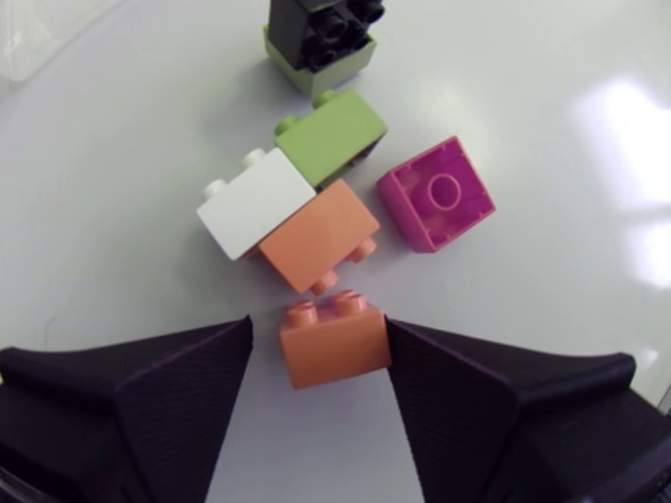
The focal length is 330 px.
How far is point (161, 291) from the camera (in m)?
0.123
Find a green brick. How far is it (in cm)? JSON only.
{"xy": [324, 140], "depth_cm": 9.8}
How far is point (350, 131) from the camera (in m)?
0.099
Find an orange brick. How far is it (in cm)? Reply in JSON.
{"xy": [334, 336], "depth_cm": 9.6}
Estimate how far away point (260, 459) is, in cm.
12.2
